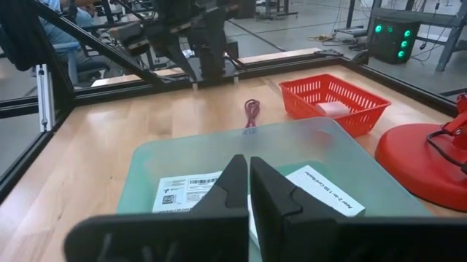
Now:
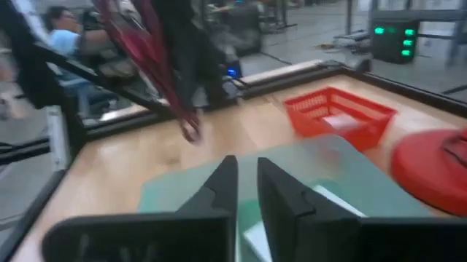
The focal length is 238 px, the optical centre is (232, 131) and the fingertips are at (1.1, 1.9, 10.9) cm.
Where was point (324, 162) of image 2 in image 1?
[315, 145]
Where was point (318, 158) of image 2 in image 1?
[310, 140]
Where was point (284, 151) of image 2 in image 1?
[277, 131]
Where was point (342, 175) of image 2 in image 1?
[331, 159]
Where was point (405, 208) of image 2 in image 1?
[388, 191]
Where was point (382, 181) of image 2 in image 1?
[370, 167]
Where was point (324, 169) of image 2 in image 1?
[314, 152]
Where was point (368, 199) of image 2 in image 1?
[354, 182]
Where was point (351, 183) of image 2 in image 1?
[339, 166]
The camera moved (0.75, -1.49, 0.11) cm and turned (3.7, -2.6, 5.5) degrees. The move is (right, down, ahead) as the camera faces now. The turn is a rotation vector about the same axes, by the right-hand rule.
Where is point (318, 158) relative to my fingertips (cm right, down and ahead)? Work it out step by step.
Match in image 1: (310, 140)
Lens distortion: small, but the point shifts too little to triangulate reliably
Estimated depth: about 32.5 cm
Right of the camera = (x - centre x) * depth / focal length = (318 - 232) * 32.5 / 238 = 11.7 cm
Down from the camera = (y - centre y) * depth / focal length = (158 - 131) * 32.5 / 238 = 3.7 cm
From the fingertips = (right, down, depth) - fingertips = (11.7, 3.7, 32.5) - (1.1, 1.9, 10.9) = (10.6, 1.8, 21.6) cm
Between the fingers? no
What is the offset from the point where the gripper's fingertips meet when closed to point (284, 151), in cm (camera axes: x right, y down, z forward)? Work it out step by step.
Match in image 1: (277, 131)
Lens distortion: small
With the camera's turn undone = (277, 131) rotated by (-3.7, 2.6, -5.5) degrees = (289, 142)
Disparity in y = 142 - 151 = -9 px, too small to triangulate
Estimated depth: about 31.6 cm
Right of the camera = (x - centre x) * depth / focal length = (284 - 232) * 31.6 / 238 = 6.9 cm
Down from the camera = (y - centre y) * depth / focal length = (151 - 131) * 31.6 / 238 = 2.7 cm
From the fingertips = (right, down, depth) - fingertips = (6.9, 2.7, 31.6) - (1.1, 1.9, 10.9) = (5.8, 0.8, 20.7) cm
Between the fingers? no
